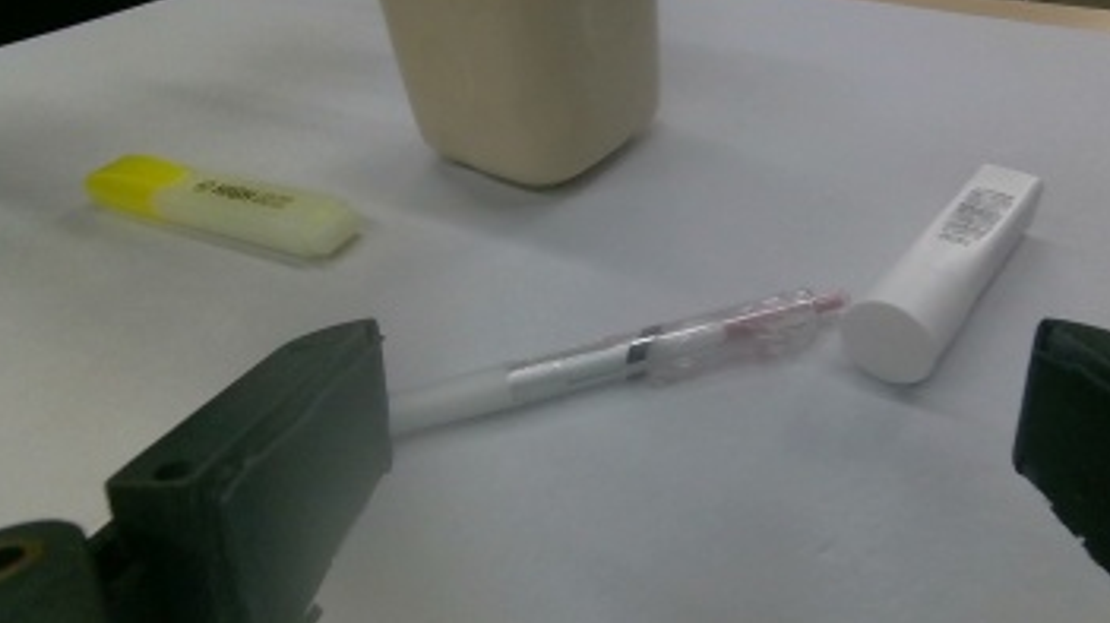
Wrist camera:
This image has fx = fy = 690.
<question>From the camera's angle, does the tube head right if it's pushed away from the cup?</question>
<answer>yes</answer>
<question>If the gripper ignored the item closer to the image's top edge, which of the tube or the cup would it pick?</question>
<answer>the tube</answer>
<question>Of left or right, which half of the picture contains the tube?</question>
<answer>right</answer>
